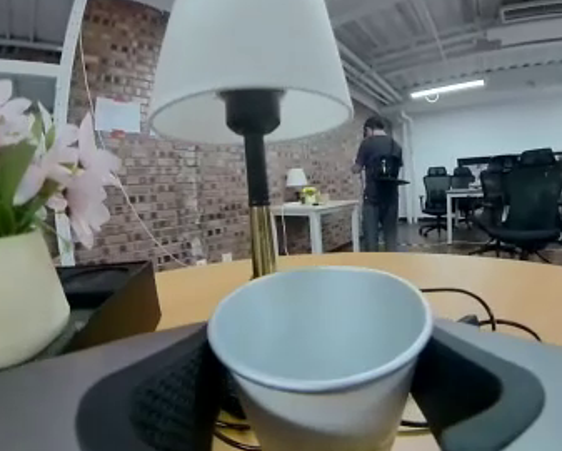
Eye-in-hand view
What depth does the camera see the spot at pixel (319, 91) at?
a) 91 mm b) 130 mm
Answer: b)
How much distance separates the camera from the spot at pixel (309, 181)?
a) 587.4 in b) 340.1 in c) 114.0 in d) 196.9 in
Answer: c)
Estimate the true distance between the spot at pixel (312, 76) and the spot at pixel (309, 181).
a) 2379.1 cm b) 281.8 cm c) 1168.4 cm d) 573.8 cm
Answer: b)
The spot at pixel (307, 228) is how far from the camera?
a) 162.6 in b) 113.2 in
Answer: b)
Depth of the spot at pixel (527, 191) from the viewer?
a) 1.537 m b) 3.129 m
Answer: a)
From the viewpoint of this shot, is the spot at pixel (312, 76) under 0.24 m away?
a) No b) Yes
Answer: b)
